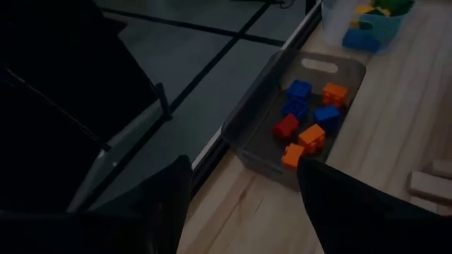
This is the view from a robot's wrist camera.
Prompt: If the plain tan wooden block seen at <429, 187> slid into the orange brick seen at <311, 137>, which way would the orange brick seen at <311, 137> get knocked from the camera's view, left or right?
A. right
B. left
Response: B.

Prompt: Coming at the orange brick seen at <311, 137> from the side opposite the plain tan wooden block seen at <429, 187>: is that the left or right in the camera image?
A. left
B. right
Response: A.

